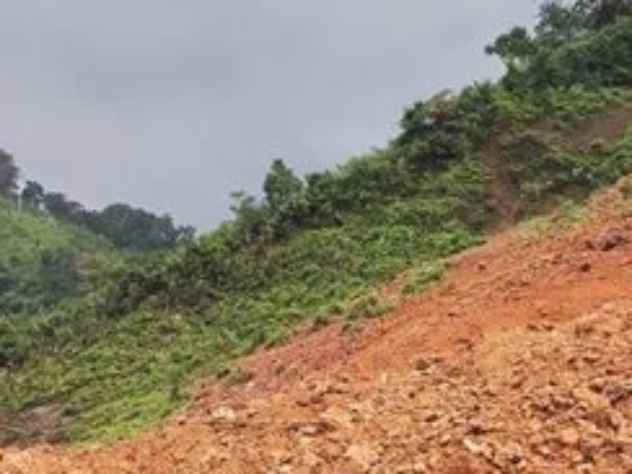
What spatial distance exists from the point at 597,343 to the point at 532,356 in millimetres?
620

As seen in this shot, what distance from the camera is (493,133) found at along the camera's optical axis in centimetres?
3485

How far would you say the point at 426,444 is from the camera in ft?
35.9

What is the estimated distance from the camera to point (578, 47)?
3777cm

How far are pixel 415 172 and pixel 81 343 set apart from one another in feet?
30.2

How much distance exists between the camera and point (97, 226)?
76492mm

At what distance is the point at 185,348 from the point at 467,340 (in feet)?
44.4

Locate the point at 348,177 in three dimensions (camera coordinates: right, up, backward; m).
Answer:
(0.81, 1.48, -33.95)

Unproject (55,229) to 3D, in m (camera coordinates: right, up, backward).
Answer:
(-12.62, 0.36, -66.49)

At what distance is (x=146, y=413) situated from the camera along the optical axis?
23.4m

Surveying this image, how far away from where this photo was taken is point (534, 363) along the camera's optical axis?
12235 mm

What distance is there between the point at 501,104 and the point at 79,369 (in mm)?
13106

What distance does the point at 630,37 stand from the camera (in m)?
37.9

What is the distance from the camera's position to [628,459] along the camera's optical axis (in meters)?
9.80

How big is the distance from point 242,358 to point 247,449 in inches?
509

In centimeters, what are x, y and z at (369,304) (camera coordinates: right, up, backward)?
(90, -114, -2298)

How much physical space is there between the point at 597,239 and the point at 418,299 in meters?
4.14

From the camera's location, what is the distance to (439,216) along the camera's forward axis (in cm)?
3163

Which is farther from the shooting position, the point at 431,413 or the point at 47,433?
the point at 47,433

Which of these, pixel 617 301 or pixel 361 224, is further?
pixel 361 224

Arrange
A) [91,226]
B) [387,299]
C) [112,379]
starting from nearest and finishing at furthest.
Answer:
[387,299], [112,379], [91,226]

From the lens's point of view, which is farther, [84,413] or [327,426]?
[84,413]

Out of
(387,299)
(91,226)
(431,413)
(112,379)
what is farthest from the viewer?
(91,226)
